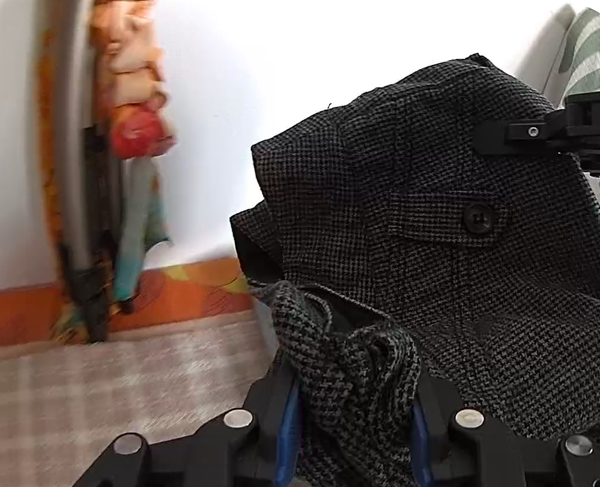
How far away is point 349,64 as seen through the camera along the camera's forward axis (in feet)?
1.039

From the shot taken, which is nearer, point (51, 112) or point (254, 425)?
point (254, 425)

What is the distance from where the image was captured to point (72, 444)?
18.9 cm

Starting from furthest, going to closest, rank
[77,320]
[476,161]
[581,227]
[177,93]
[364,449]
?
[177,93]
[77,320]
[476,161]
[581,227]
[364,449]

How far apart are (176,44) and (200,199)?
0.473 ft

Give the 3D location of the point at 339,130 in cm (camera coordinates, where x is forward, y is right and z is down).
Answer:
(19.8, 2.1, -6.3)

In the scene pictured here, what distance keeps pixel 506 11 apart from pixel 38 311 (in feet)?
1.960

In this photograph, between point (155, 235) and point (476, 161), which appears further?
point (155, 235)

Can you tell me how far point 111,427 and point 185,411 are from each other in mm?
58

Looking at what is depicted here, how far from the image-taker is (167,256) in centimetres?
35.9

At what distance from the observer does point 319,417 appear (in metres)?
0.096

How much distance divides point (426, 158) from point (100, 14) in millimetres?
206

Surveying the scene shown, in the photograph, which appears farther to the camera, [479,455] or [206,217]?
[206,217]

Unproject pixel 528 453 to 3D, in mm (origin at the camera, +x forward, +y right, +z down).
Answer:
(58, 47, 45)

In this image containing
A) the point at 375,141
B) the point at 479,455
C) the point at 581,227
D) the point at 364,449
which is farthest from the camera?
the point at 375,141

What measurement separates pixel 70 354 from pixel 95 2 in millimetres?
250

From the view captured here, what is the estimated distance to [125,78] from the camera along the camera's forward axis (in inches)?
7.58

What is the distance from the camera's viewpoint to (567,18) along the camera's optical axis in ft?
1.181

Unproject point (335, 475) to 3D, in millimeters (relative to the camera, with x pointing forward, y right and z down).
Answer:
(97, 9, 71)

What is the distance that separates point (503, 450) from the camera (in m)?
0.057

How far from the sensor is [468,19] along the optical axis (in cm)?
32.4

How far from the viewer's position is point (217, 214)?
35.6 cm

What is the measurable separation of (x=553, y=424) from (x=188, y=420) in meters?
0.221
